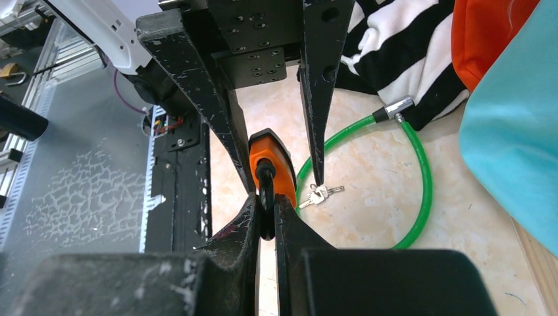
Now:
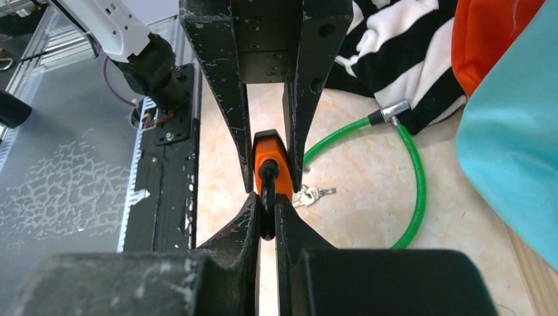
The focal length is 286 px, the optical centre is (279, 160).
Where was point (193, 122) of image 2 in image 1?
[202, 127]
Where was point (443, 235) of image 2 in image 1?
[450, 228]
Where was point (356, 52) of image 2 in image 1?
[358, 51]
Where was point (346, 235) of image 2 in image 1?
[355, 231]
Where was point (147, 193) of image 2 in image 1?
[163, 199]
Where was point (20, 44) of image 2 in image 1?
[32, 57]
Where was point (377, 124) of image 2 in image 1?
[382, 121]
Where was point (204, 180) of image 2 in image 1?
[217, 183]
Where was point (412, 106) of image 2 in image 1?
[416, 103]
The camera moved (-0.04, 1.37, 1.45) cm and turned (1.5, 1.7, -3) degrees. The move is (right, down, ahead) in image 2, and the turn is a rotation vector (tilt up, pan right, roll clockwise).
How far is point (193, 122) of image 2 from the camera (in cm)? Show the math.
Same point in image 1: (202, 127)
Lens distortion: small
With the camera's turn undone = (202, 127) rotated by (-1.5, -1.7, 3) degrees = (195, 130)
Parallax in y = 130 - 122 = 8 px, too small to triangulate
Depth by eye ~ 53.6 cm
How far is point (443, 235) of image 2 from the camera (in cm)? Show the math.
Same point in image 1: (450, 228)
Lens distortion: small
With the camera's turn undone = (450, 228) rotated by (-1.5, -1.7, 3) degrees = (436, 243)
Parallax in y = 243 - 235 = 8 px, too small to triangulate
Depth by eye ~ 33.9 cm
